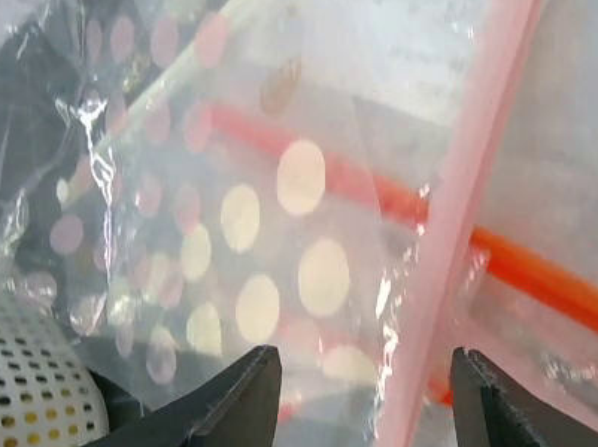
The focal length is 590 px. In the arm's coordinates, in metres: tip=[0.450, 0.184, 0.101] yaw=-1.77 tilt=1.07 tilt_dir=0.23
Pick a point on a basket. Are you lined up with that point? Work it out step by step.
Basket: pixel (33, 406)
Going straight down, the gripper lands at: (485, 355)
Error right in the image ~ -0.251 m
Error up in the image ~ -0.036 m
Image right, in the arm's axes = (cos(yaw), sin(yaw)) = (cos(-1.77), sin(-1.77)) = (-0.198, -0.980)
Image up, in the arm's axes = (-sin(yaw), cos(yaw)) = (0.980, -0.198)
Move = error right * image right + error up * image up = -0.251 * (-0.198, -0.980) + (-0.036) * (0.980, -0.198) = (0.014, 0.253) m
New position = tip + move = (0.450, 0.184) + (0.014, 0.253) = (0.464, 0.437) m
Distance to move = sqrt(0.014**2 + 0.253**2) = 0.253 m
Lined up (within 0.02 m)? 0.253 >= 0.02, so no
